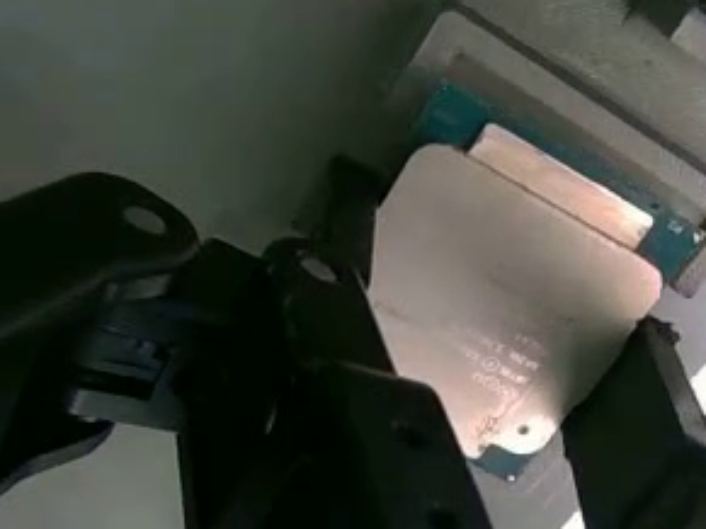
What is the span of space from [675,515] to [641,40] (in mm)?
73

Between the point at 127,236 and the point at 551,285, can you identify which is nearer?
the point at 127,236

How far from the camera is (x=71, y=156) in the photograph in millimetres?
163

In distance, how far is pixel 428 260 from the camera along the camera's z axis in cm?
13.6

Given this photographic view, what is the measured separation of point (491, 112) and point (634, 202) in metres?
0.025

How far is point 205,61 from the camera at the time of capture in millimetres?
154

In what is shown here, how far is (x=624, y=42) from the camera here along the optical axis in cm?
14.7

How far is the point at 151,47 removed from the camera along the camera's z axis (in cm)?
15.4

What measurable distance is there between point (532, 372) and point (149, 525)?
0.091 metres

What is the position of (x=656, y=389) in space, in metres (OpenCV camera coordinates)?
(0.042, 0.017, 0.131)

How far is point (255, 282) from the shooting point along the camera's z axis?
0.367ft

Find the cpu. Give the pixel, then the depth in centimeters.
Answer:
[505,306], 13.9 centimeters

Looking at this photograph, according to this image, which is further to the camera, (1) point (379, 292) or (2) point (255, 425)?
(1) point (379, 292)

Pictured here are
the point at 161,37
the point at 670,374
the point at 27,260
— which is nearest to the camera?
the point at 27,260

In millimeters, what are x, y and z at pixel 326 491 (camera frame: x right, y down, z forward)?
(-2, 20, 82)

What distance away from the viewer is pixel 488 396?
14.5cm

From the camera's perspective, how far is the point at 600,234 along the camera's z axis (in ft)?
0.439

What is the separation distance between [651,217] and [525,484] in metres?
0.064
